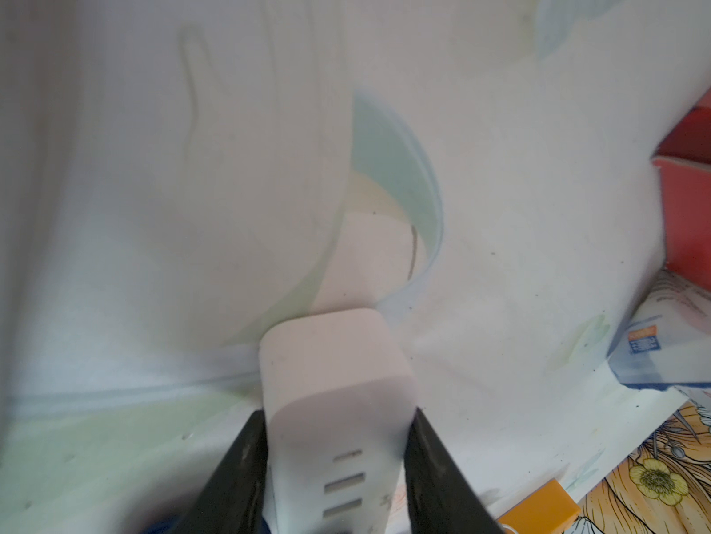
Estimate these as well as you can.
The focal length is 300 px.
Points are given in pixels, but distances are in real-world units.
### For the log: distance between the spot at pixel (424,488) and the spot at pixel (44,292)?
approx. 3.7 inches

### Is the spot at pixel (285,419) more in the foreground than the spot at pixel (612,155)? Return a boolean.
true

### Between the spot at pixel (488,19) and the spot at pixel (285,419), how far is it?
approx. 3.9 inches

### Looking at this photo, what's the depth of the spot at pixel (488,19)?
approx. 2.8 inches

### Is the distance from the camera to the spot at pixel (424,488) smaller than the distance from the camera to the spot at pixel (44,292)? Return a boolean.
false

